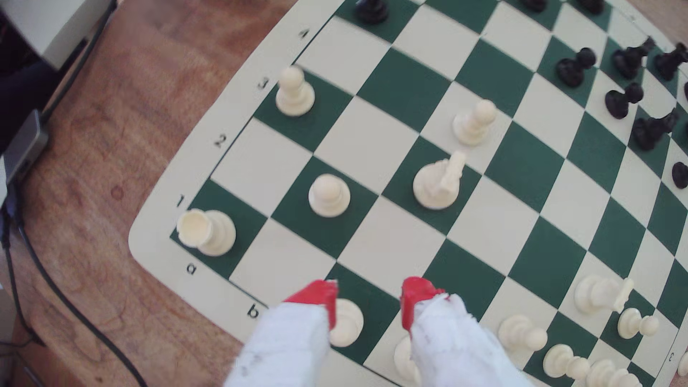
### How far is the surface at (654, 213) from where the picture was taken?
22 centimetres

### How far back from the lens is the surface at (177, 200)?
20 centimetres

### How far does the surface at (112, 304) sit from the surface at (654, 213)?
32 centimetres

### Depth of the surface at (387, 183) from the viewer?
21 centimetres

